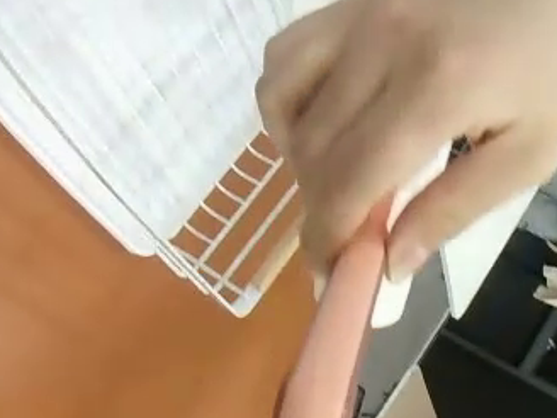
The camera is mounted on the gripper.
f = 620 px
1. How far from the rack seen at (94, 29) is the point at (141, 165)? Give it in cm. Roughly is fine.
That's roughly 14 cm.
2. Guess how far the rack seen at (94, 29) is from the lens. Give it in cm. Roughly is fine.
Close to 44 cm.
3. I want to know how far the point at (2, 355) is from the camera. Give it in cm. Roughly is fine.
49 cm.
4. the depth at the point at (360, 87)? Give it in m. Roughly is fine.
It's roughly 0.23 m from the lens.
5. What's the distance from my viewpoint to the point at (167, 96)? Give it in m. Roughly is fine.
It's 0.53 m away.
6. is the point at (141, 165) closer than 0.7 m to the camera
Yes
